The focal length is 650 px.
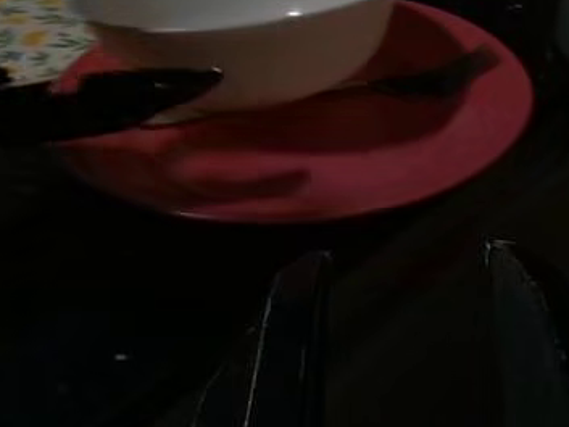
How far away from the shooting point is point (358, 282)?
24.0cm

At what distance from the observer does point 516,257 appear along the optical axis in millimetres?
96

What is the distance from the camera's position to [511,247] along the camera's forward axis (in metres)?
0.100

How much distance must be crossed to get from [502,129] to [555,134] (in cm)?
7.4

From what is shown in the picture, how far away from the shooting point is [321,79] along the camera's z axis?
262 mm

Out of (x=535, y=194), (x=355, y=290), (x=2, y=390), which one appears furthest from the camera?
(x=535, y=194)

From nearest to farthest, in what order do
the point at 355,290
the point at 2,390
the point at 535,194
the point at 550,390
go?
the point at 550,390
the point at 2,390
the point at 355,290
the point at 535,194

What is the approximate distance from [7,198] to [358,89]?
0.163m

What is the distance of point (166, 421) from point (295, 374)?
0.133m

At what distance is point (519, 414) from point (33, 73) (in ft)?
1.071

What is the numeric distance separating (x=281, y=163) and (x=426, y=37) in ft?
0.414

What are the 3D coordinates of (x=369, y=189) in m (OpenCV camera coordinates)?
(0.033, -0.010, 0.249)

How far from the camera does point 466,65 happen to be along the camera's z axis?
0.316 metres

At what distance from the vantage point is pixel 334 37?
0.247 meters

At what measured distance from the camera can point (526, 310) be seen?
87 mm

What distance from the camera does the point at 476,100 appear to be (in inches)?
11.52

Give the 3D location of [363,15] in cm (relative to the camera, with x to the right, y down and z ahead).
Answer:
(3.1, -7.9, 25.0)

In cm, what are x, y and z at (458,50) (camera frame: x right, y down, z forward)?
(9.1, -8.6, 32.7)

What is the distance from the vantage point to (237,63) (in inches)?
9.54

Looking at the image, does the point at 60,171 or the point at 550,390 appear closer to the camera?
the point at 550,390

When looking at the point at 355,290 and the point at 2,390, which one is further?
the point at 355,290

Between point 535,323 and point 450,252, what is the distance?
18.7cm

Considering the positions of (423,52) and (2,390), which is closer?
(2,390)
